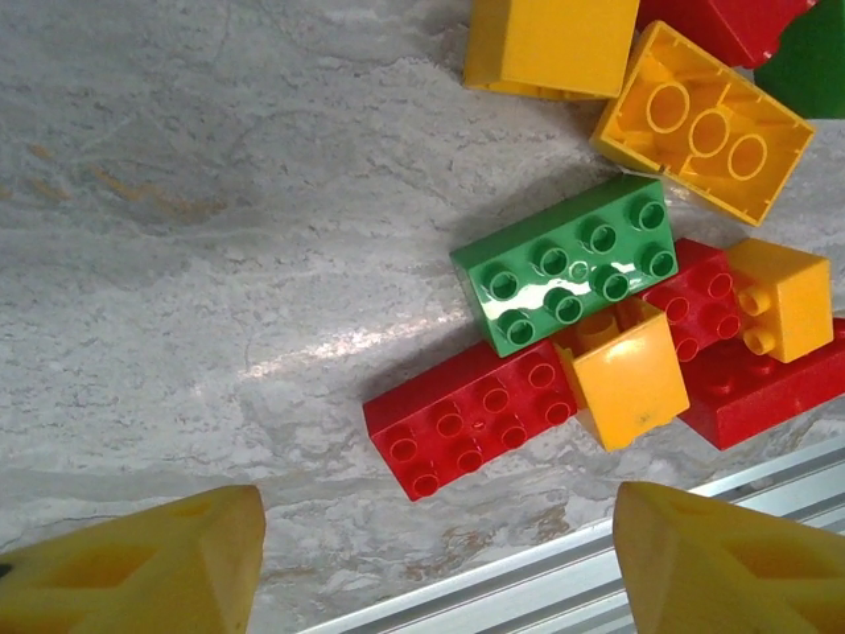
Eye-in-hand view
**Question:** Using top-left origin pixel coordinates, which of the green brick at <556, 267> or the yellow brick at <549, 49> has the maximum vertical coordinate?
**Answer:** the green brick

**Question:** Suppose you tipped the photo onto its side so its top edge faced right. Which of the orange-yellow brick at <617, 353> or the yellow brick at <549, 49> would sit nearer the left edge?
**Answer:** the orange-yellow brick

